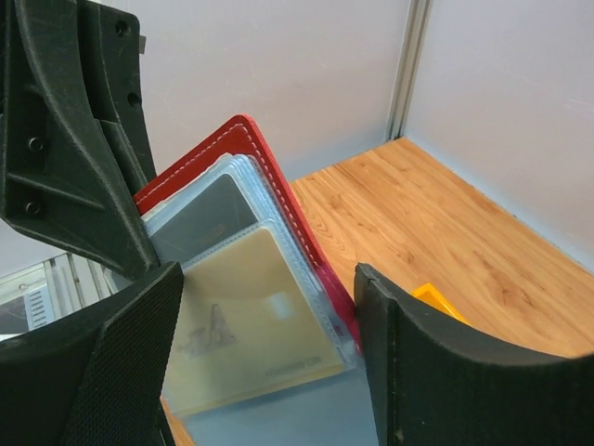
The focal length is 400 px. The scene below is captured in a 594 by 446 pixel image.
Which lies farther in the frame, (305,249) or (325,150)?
(325,150)

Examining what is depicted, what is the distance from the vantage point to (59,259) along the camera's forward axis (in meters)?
0.70

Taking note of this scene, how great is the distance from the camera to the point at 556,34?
0.61m

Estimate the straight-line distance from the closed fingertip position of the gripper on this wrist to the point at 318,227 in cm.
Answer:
61.6

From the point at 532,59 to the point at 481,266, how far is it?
0.35 m

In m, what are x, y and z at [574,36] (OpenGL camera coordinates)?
(0.410, 0.275, -0.596)

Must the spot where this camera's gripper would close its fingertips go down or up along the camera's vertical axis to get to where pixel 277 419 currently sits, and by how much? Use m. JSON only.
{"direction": "down", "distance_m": 0.052}

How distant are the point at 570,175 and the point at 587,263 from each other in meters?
0.16

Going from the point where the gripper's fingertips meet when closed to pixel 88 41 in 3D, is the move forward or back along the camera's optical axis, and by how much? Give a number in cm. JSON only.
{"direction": "forward", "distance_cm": 2.0}

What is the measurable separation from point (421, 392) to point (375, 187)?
0.79 meters

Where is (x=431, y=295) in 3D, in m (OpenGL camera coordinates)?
(0.188, -0.102, -0.568)

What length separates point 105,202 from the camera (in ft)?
0.52

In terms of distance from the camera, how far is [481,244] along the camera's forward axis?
734 mm

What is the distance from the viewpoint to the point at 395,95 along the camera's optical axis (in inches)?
36.00

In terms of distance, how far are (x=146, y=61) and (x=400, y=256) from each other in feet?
1.71

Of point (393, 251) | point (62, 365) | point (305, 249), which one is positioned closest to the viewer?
point (62, 365)

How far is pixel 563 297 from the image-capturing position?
2.154ft

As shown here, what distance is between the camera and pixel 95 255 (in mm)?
165

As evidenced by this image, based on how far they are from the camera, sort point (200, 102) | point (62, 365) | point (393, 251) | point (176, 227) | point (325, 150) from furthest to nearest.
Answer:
point (325, 150) > point (393, 251) > point (200, 102) > point (176, 227) > point (62, 365)

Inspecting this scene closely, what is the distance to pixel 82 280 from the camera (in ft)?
2.22

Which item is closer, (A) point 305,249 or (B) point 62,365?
(B) point 62,365

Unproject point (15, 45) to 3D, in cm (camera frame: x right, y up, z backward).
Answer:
(-11.0, 6.9, -15.1)

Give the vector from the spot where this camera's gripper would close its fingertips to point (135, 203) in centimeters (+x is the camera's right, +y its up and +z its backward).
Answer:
(-5.5, 2.6, -1.1)

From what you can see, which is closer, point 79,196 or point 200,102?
point 79,196

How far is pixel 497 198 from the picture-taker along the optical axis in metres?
0.81

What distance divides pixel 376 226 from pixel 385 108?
32.0 centimetres

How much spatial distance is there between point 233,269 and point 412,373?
7.5 cm
